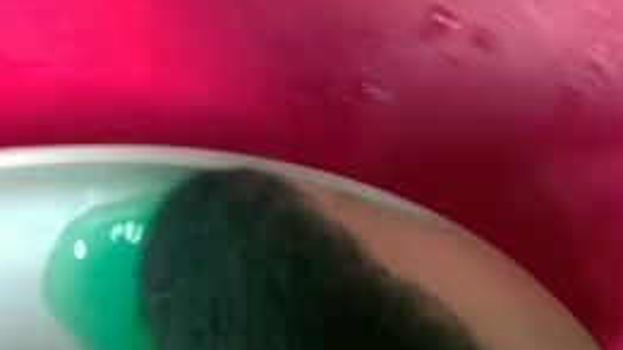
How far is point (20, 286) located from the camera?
0.090m

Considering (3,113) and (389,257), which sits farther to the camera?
(389,257)

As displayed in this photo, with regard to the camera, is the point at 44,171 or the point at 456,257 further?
the point at 456,257

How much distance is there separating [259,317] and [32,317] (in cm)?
2.7

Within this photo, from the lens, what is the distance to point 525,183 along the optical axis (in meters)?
0.116

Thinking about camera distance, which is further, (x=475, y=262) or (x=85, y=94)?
(x=475, y=262)

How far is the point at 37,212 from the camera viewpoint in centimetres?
8.7

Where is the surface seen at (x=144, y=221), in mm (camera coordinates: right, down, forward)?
(-20, 6, 92)

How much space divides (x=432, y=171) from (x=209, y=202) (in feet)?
0.106

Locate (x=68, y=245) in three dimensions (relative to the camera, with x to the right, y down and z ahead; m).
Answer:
(-0.029, 0.008, 0.090)

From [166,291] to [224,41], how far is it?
31 millimetres

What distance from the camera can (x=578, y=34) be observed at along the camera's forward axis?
11.2 cm

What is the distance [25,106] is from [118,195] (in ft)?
0.049

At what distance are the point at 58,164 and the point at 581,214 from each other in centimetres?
7.9

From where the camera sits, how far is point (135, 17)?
0.084m

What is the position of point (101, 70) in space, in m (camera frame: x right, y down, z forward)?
(-0.023, -0.012, 0.085)

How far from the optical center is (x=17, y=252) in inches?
3.45

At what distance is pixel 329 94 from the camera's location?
3.85 inches

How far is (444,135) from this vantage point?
107 millimetres

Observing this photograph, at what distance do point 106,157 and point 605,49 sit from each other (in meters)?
0.073

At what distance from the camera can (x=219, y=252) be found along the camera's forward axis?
9.5 centimetres
